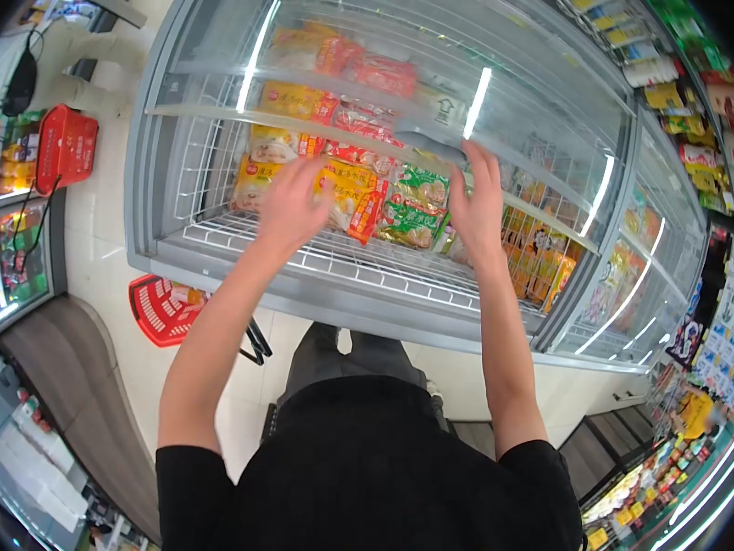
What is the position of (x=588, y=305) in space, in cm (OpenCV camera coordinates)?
(80.3, 10.2, 78.4)

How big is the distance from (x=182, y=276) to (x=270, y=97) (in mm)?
589

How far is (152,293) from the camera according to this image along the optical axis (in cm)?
102.2

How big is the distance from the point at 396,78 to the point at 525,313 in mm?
796

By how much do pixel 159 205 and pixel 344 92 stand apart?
0.603 meters

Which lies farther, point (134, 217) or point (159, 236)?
point (159, 236)

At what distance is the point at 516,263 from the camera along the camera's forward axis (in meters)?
0.943

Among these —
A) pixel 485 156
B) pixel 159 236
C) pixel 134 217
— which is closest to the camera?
pixel 485 156

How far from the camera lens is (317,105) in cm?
71.9

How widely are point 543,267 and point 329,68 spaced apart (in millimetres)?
911

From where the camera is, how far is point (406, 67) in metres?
0.732

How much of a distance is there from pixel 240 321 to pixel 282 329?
1137 millimetres

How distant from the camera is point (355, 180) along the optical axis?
853 millimetres

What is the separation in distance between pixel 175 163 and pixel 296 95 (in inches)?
16.78

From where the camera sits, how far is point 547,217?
45.7cm

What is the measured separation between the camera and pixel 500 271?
0.333 meters

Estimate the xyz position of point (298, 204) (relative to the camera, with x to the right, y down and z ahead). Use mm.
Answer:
(-79, -82, 311)

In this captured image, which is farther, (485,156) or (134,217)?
(134,217)

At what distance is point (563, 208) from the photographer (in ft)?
3.178

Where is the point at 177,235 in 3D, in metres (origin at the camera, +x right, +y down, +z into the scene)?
(-0.417, -0.090, 0.516)

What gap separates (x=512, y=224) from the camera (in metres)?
1.019

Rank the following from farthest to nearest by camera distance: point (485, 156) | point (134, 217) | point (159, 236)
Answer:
point (159, 236) > point (134, 217) > point (485, 156)
